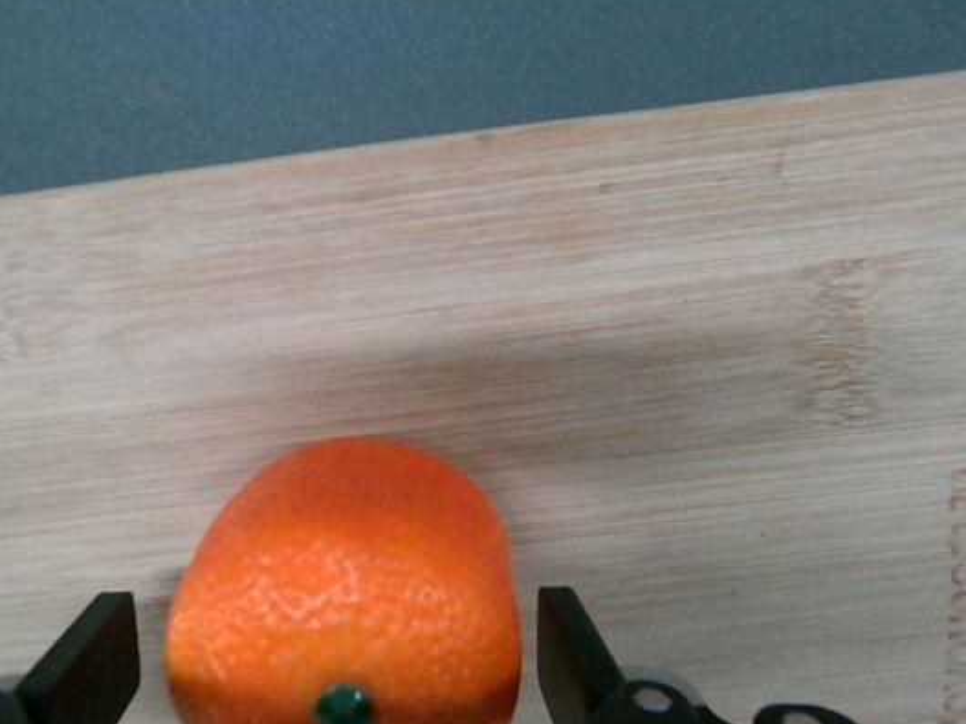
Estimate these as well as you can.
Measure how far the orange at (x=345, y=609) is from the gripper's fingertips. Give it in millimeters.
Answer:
Approx. 60 mm.
